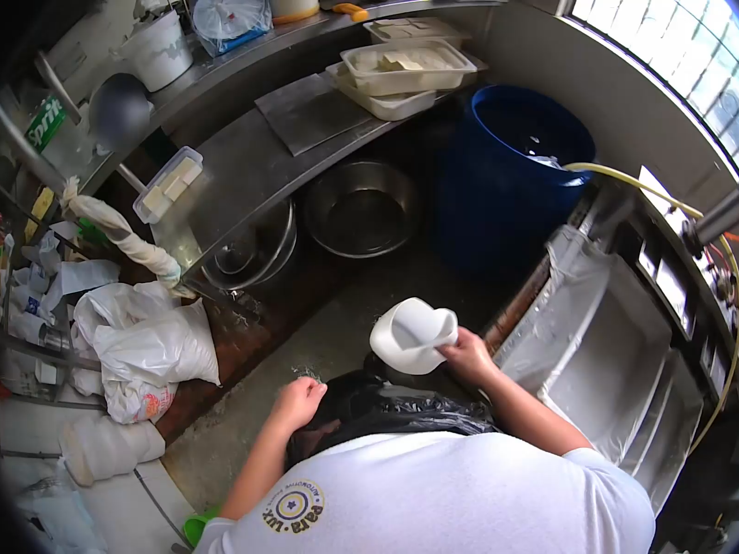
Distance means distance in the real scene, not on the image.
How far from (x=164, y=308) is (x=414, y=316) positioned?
1.27 metres

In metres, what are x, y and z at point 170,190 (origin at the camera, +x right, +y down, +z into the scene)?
(-0.743, -0.319, 0.830)

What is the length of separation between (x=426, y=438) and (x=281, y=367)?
1.29m

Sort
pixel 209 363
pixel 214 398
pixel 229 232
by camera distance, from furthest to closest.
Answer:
1. pixel 214 398
2. pixel 209 363
3. pixel 229 232

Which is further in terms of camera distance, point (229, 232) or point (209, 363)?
point (209, 363)

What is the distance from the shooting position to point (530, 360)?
597 mm

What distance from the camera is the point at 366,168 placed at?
1391 mm

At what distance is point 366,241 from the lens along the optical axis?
1.62 m

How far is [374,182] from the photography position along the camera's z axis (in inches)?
56.99

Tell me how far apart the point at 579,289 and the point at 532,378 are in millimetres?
322

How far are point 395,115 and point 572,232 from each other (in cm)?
70.0

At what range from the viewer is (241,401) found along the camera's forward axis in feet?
4.52

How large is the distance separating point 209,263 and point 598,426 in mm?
1517

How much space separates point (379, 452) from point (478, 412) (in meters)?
0.29

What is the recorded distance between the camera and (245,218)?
81.1cm

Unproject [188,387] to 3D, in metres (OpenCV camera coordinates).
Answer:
(-1.001, 0.592, 1.235)

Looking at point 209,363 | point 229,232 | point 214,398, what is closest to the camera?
point 229,232

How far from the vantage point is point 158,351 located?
1.03 meters

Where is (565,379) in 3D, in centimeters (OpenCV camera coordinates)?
(49.8, 26.2, 56.6)

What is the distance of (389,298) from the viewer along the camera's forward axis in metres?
1.48

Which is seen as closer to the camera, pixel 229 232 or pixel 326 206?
pixel 229 232

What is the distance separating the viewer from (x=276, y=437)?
41.7 centimetres
